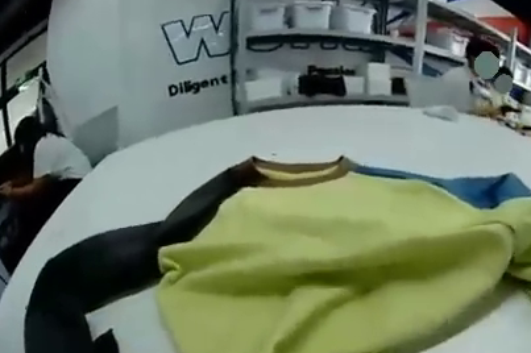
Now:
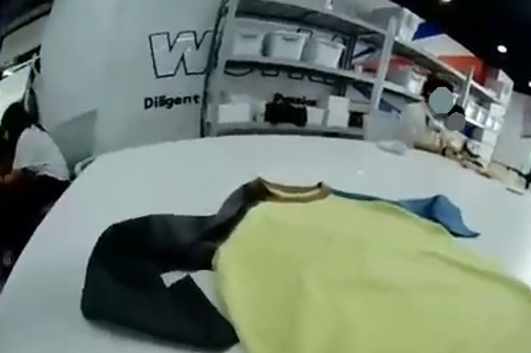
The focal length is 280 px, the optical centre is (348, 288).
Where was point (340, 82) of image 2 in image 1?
[378, 48]
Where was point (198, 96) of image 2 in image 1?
[226, 77]
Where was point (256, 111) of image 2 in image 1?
[289, 85]
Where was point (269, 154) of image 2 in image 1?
[287, 129]
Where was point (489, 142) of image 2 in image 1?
out of view
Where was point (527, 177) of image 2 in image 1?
out of view
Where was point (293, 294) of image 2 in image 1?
out of view
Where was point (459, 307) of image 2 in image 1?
out of view
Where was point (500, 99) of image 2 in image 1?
out of view
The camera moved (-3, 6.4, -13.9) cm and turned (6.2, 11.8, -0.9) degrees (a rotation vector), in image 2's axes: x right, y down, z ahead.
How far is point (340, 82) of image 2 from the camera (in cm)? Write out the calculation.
Same point in image 1: (378, 48)
Lens distortion: too large to triangulate
Estimated depth ~ 252.9 cm
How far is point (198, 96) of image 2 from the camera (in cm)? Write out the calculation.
Same point in image 1: (226, 77)
Lens distortion: too large to triangulate
Estimated depth ~ 180.0 cm
